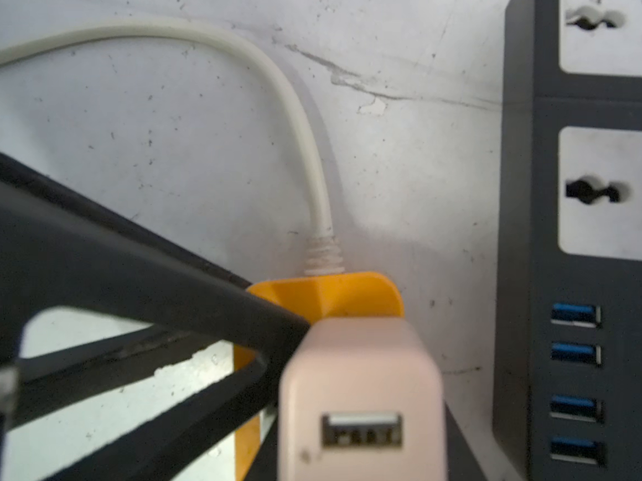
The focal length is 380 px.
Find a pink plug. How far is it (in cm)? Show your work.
Pixel: (361, 431)
Edge pixels: (278, 430), (445, 429)
Size in the image = sqrt((445 - 278)^2 + (430 - 429)^2) = 167 px
Physical size: about 2.6 cm
Depth = focal length * physical size / size in the image = 380 * 2.6 / 167 = 5.9 cm
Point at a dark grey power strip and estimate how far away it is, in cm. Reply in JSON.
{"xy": [610, 224], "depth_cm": 10.2}
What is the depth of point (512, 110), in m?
0.128
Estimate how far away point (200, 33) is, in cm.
15.4
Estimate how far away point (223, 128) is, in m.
0.150
